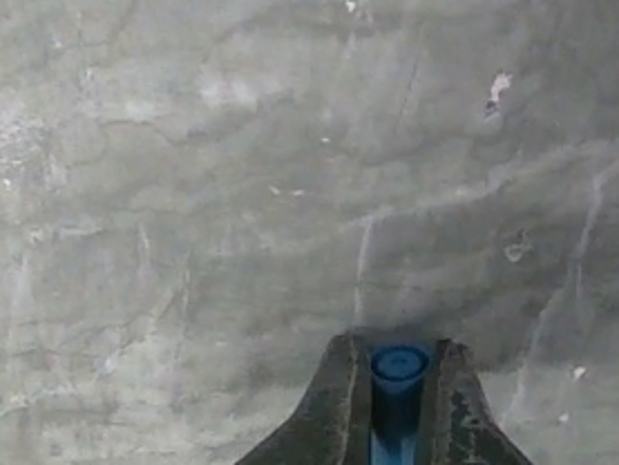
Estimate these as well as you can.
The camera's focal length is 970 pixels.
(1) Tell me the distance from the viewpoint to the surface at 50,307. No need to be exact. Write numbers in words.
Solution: one hundred fifty-one millimetres
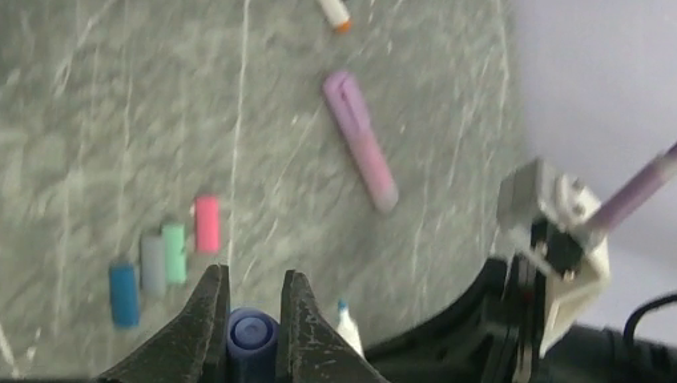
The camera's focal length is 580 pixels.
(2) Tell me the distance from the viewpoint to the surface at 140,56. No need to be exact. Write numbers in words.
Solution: two hundred eighty-five millimetres
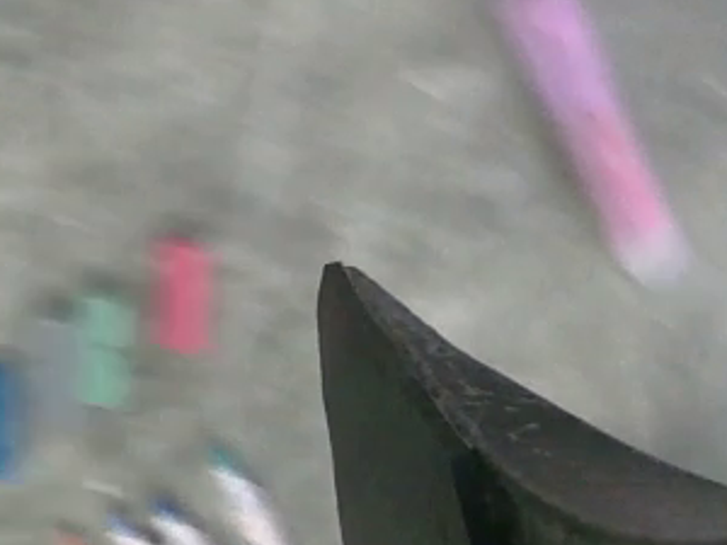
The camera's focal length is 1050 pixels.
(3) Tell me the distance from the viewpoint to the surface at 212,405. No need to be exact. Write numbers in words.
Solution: three hundred sixteen millimetres
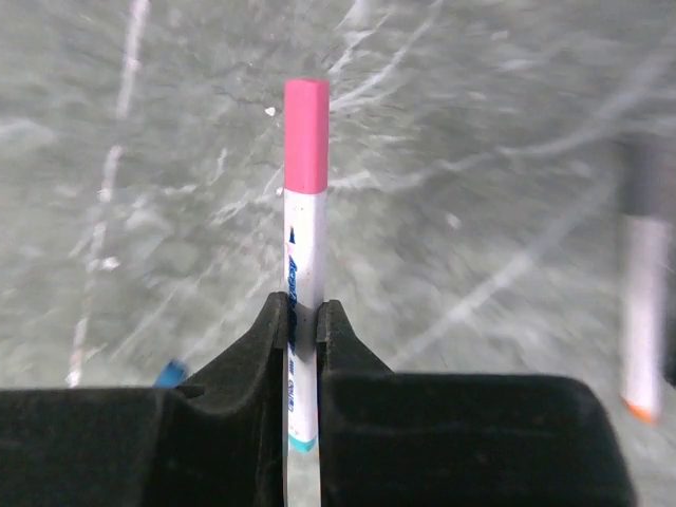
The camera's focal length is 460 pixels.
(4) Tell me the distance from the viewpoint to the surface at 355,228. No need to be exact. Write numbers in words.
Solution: two hundred eleven millimetres
